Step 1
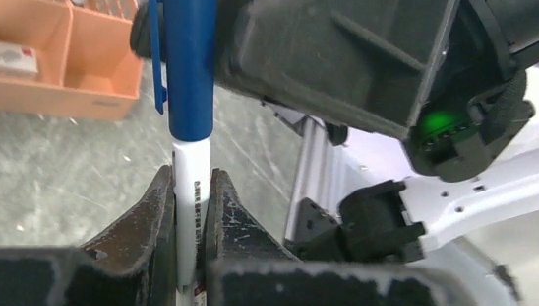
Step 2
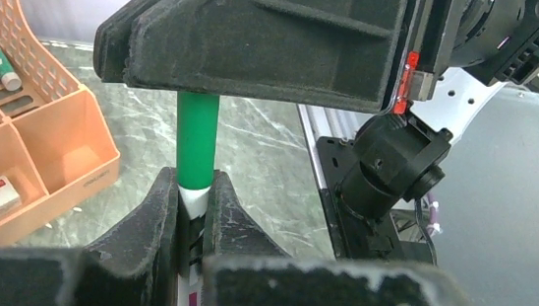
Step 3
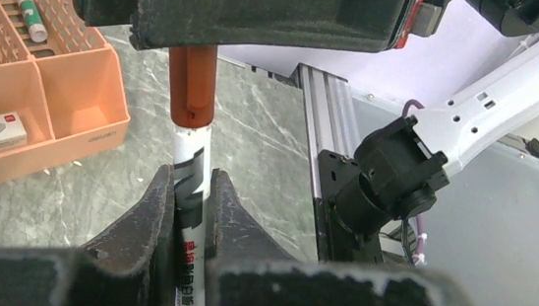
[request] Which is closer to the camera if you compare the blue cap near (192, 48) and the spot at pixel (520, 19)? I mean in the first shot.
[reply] the blue cap near (192, 48)
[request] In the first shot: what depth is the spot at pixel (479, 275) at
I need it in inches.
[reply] 33.7 inches
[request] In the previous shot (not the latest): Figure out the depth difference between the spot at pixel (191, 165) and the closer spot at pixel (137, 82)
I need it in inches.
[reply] 1.0 inches
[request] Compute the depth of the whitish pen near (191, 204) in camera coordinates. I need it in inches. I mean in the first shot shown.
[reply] 4.3 inches
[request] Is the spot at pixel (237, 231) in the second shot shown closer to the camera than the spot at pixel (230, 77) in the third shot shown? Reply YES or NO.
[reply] YES
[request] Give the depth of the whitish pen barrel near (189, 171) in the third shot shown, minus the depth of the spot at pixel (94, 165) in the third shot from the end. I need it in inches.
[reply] -11.6 inches
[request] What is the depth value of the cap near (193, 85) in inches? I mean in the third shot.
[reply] 3.8 inches
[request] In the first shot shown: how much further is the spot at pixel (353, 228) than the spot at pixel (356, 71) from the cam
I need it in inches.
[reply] 13.0 inches
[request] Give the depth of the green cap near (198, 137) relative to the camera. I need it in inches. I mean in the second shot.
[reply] 4.5 inches
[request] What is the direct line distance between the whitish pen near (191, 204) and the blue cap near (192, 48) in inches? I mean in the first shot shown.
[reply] 1.6 inches
